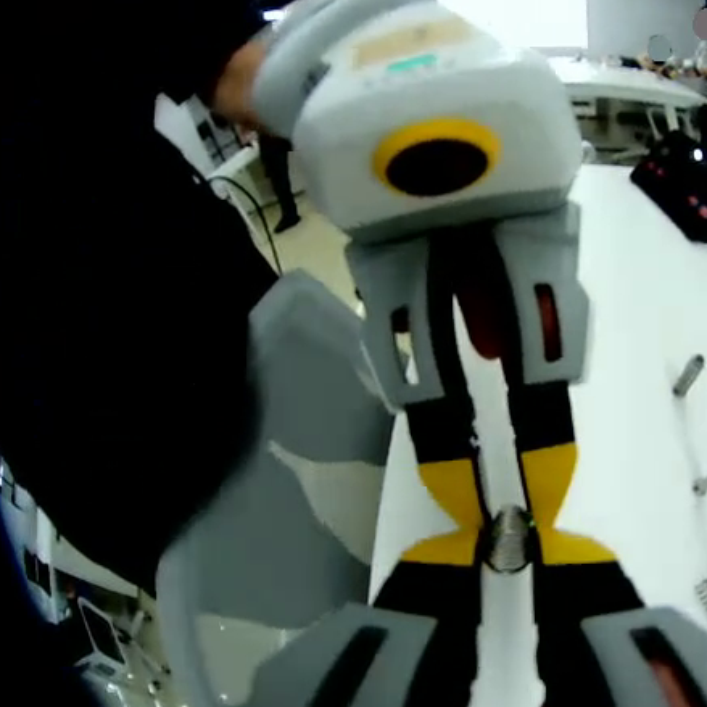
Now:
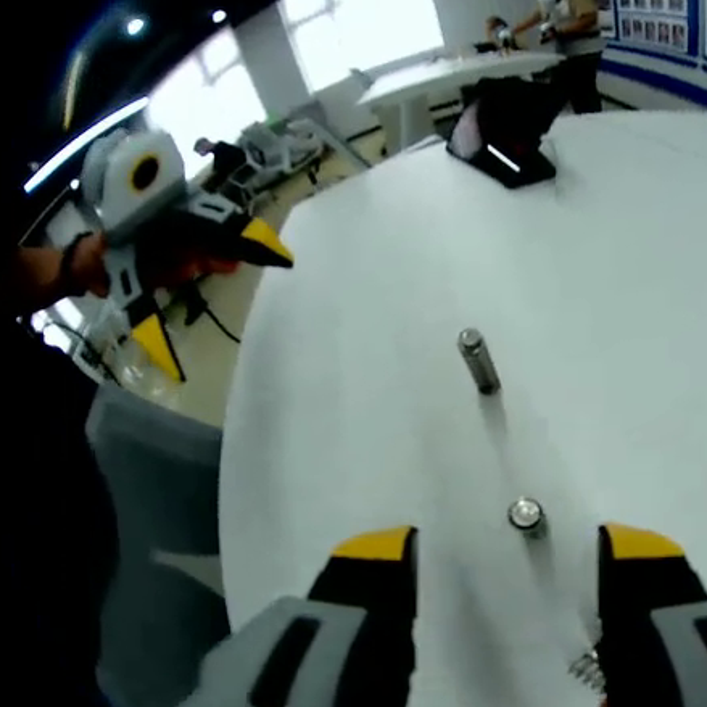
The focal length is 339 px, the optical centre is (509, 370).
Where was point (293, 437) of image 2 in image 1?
hidden
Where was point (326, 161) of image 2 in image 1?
hidden
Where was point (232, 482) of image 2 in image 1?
hidden
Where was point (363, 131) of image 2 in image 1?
hidden
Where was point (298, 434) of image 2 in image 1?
hidden
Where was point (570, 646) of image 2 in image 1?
[698, 574]
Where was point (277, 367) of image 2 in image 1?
hidden
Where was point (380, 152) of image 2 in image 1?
hidden
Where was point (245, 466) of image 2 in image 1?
hidden
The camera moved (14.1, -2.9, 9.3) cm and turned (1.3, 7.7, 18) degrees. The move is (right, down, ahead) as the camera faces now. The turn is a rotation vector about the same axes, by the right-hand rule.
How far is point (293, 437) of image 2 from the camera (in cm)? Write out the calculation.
Same point in image 1: hidden, so can't triangulate
Depth by eye ~ 23.6 cm
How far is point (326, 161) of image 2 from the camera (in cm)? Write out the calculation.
Same point in image 1: hidden, so can't triangulate
Depth by eye ~ 277.9 cm
